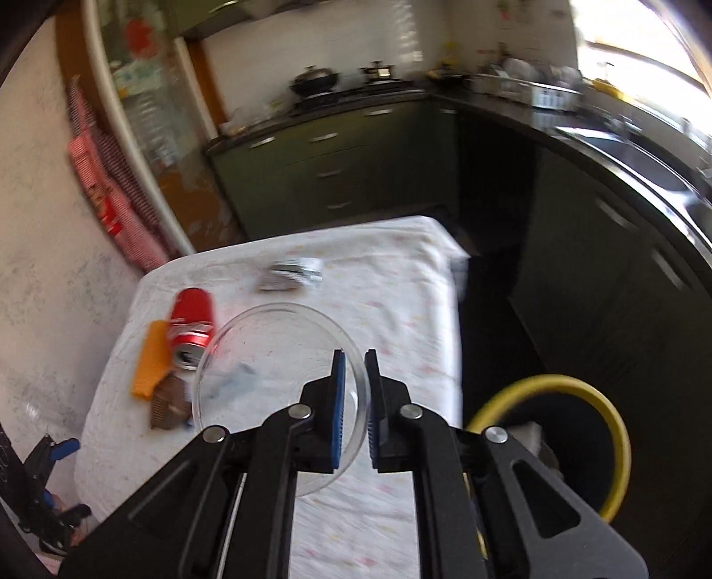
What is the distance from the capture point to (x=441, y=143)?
4.183 ft

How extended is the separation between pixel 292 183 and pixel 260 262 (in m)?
1.20

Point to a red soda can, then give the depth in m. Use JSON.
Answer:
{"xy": [192, 328], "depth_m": 0.306}

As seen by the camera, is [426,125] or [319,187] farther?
[319,187]

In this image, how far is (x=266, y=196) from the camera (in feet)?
4.95

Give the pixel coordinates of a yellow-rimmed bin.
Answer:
[578,401]

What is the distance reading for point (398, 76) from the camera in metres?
1.43

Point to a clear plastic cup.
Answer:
[275, 383]

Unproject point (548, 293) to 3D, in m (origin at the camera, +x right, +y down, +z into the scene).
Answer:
(0.626, 0.005, 0.715)

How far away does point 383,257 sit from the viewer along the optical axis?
0.39 metres

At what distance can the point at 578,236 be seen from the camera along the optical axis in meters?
0.51

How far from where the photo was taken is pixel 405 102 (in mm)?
1180

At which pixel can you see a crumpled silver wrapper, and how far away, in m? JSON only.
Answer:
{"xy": [293, 273], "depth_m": 0.383}

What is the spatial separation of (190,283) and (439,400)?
1.535ft

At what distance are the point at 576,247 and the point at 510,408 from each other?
53.5cm

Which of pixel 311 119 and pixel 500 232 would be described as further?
pixel 311 119

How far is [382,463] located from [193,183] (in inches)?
58.70

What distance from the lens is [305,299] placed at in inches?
14.63

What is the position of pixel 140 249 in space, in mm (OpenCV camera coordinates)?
(-930, -185, 928)

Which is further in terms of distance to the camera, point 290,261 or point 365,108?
point 365,108

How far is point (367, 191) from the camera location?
155.2 centimetres
